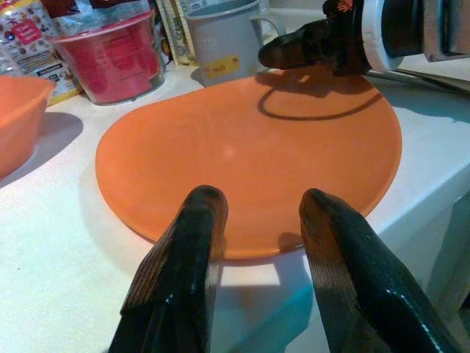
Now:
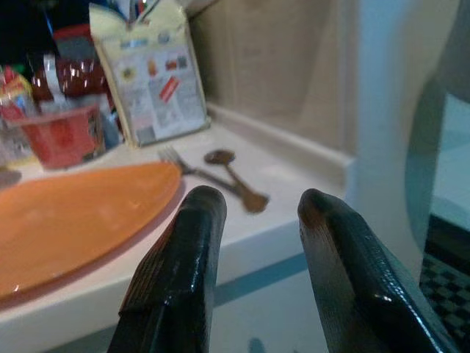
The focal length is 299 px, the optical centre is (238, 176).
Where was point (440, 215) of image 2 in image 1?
out of view
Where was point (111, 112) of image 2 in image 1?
[155, 21]
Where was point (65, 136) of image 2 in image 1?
[131, 53]
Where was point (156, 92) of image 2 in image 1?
out of view
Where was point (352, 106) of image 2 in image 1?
out of view
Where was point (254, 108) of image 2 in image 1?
out of view
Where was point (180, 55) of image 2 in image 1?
out of view
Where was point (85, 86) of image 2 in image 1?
out of view
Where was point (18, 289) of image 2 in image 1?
hidden
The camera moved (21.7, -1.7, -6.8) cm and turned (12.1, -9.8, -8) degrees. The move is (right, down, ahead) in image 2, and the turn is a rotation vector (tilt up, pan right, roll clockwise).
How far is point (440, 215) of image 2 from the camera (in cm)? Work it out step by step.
Match in image 1: out of view, so can't triangulate
Depth by eye: about 34.8 cm
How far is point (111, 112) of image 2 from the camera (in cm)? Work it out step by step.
Match in image 1: (155, 21)
Lens distortion: small
Without the rotation = (155, 21) rotated by (-12.1, 9.8, 8) degrees = (228, 92)
Shift in x = 228 - 111 = 117 px
Pixels from centre = 228 - 238 = -10 px
Depth = (focal length * move right - pixels from centre * move ahead) / shift = (299 * 21.7 - (-10) * (-6.8)) / 117 = (6488.3 - 68) / 117 = 6420.3 / 117 = 54.9 cm
